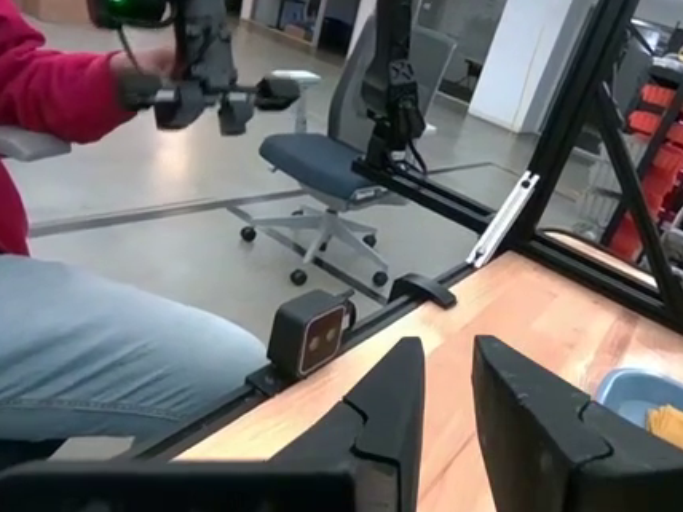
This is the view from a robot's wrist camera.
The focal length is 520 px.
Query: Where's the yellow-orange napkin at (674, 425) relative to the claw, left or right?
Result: I'd say right.
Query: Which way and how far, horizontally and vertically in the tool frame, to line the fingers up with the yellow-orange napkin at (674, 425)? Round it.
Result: To center the yellow-orange napkin at (674, 425) on the tool axis, the gripper moves 21 centimeters right and 21 centimeters down.
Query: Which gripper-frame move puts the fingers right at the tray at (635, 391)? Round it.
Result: Go 20 centimeters right, 20 centimeters down and 29 centimeters forward.
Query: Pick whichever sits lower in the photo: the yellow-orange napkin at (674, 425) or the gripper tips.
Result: The yellow-orange napkin at (674, 425) is lower in the photo.
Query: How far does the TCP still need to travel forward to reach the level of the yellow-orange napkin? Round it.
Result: Looks like 25 centimeters.
